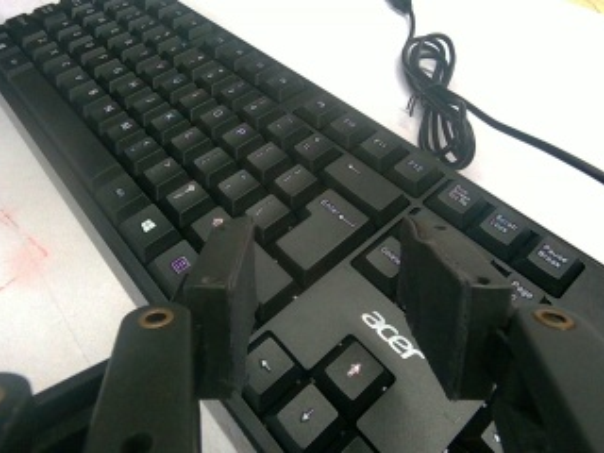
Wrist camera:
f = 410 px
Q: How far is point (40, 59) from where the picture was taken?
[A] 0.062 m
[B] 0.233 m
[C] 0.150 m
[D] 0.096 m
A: B
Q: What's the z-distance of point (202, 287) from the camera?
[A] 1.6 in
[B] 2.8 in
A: B
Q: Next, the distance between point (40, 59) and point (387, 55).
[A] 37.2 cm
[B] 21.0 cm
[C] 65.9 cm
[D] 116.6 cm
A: B
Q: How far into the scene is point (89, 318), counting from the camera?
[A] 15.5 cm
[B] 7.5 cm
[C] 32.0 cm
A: A
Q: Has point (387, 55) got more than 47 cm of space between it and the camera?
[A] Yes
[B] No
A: B
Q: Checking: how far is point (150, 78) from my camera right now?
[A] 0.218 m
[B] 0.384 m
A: A
